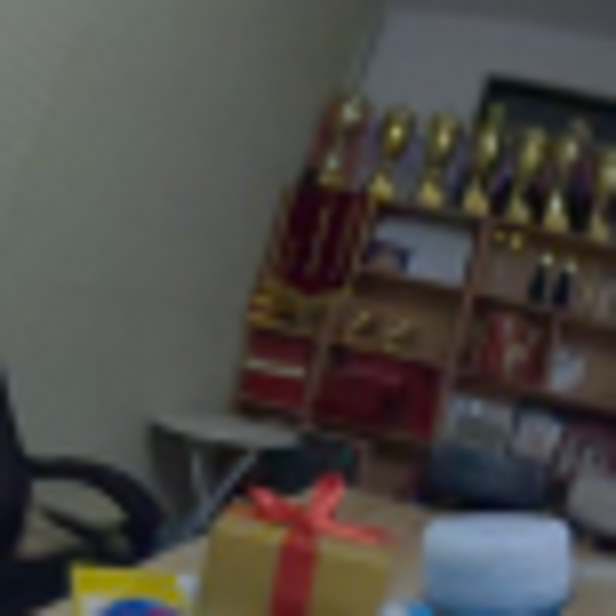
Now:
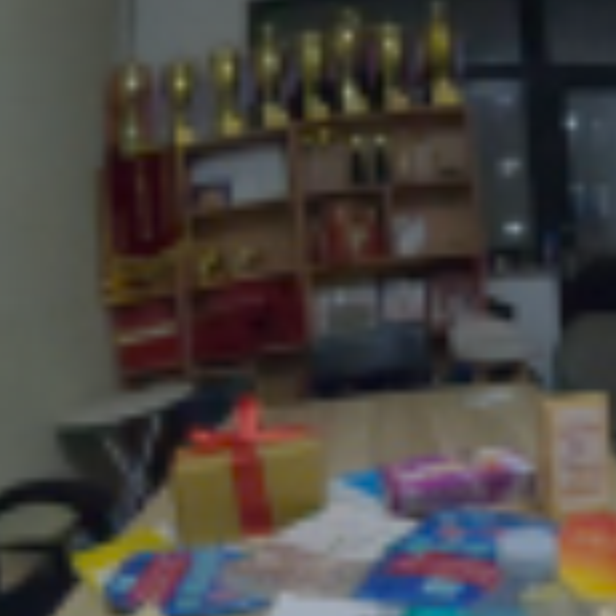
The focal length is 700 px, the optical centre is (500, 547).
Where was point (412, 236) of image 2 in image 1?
[567, 373]
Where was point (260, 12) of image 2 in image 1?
[495, 92]
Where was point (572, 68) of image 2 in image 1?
out of view
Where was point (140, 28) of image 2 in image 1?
[375, 61]
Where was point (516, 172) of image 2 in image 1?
out of view
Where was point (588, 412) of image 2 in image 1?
out of view
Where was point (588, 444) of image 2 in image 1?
out of view
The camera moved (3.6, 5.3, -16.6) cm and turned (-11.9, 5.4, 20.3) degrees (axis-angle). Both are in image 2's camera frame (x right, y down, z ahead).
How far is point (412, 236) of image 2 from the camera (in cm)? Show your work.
In image 1: (567, 373)
Lens distortion: too large to triangulate
Depth by eye: about 304.5 cm
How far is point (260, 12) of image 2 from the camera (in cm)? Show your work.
In image 1: (495, 92)
Lens distortion: too large to triangulate
Depth by eye: about 261.6 cm
